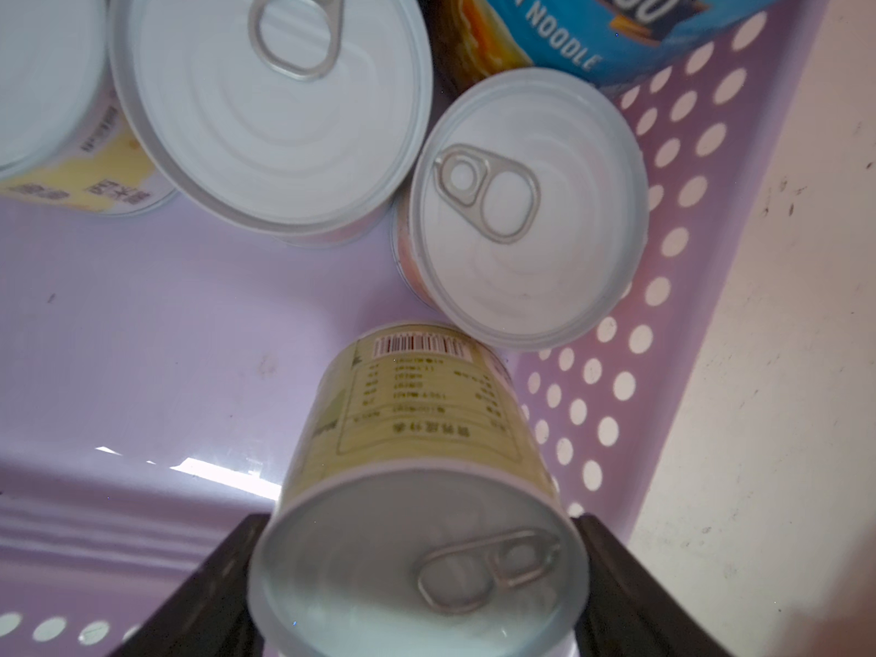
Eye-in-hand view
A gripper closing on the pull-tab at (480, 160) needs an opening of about 21 mm.
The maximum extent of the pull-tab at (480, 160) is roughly 32 mm.
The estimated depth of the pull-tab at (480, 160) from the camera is 105 mm.
